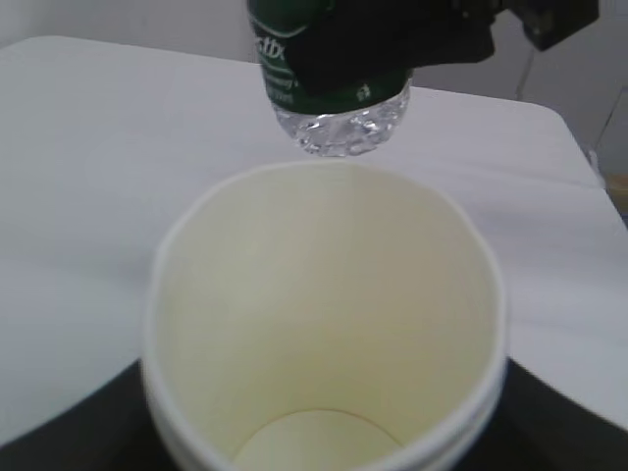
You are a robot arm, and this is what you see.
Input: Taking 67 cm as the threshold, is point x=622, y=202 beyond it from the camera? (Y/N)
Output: Y
